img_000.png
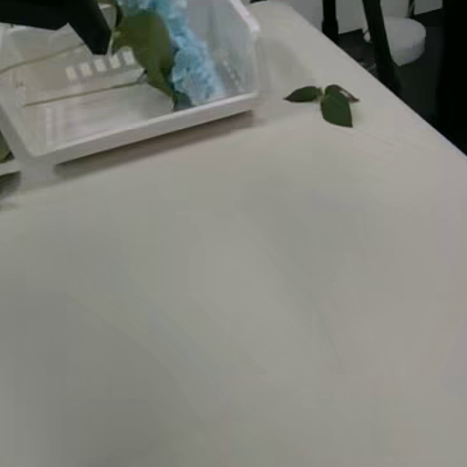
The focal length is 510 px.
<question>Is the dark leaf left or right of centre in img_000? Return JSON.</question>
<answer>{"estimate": "right"}</answer>
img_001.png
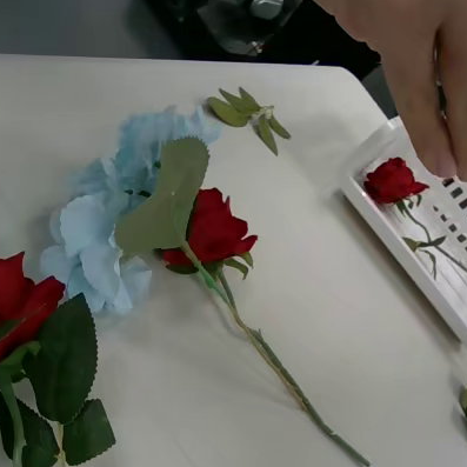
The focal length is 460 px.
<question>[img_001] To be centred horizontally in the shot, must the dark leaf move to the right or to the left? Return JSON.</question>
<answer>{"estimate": "right"}</answer>
